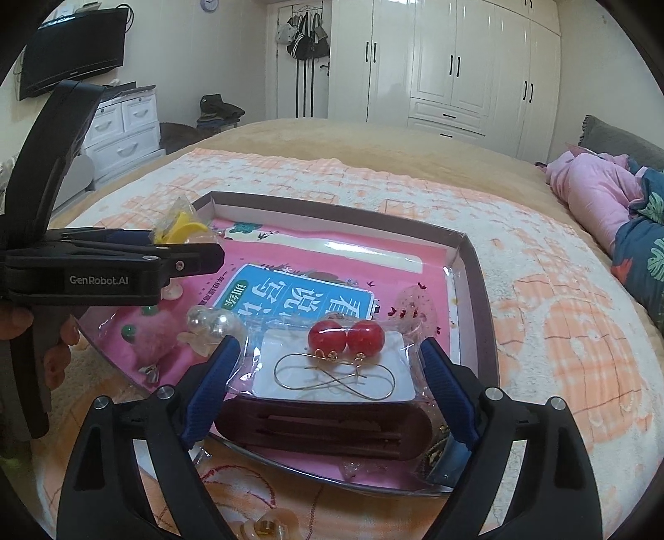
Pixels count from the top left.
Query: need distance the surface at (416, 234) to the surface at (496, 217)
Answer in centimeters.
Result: roughly 23.2cm
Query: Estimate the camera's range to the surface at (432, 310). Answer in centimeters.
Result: roughly 14.8cm
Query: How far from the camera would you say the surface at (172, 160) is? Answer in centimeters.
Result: roughly 58.8cm
